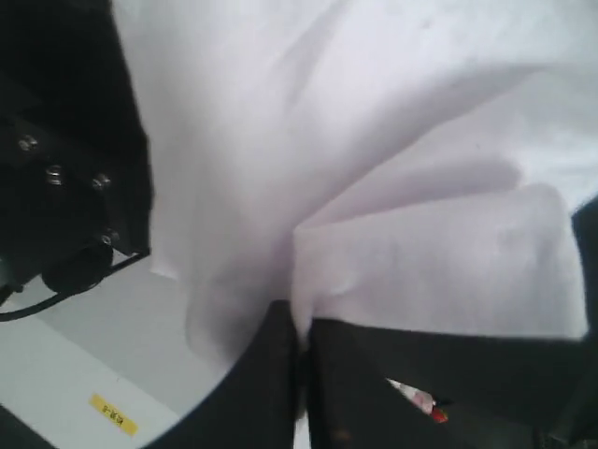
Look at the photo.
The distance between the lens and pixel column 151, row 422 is 40 centimetres.
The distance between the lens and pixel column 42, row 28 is 23 centimetres.
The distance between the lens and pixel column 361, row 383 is 8 centimetres.
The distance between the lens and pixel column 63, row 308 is 41 centimetres.
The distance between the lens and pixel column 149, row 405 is 40 centimetres.
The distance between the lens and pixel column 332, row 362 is 9 centimetres.
